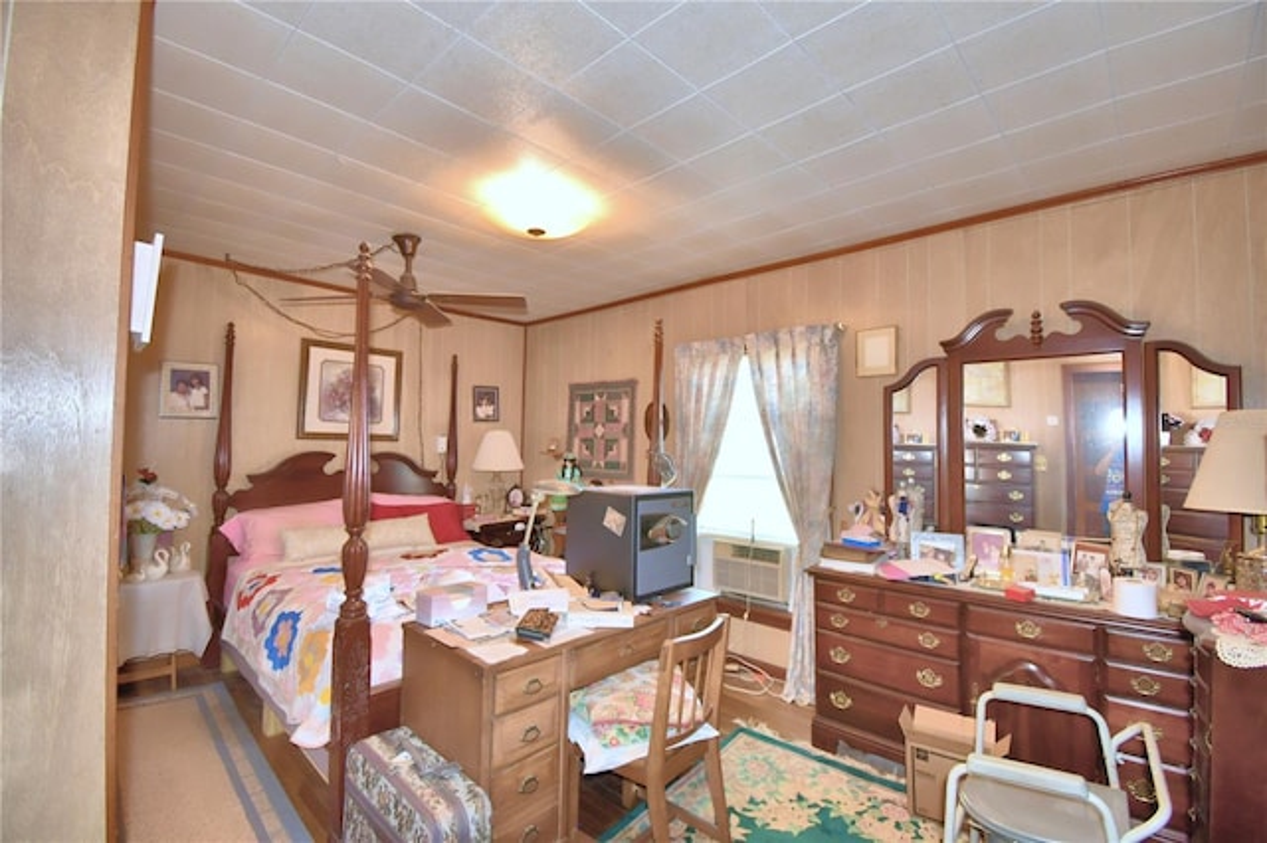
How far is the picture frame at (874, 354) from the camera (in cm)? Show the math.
Endpoints: (876, 327), (876, 377)
Actual span ~ 28.4 cm
Span in pixels = 377 - 327 = 50 px
Focal length ~ 560 px
Distance from the camera = focal length * actual span / span in pixels = 560 * 28.4 / 50 = 318.1 cm
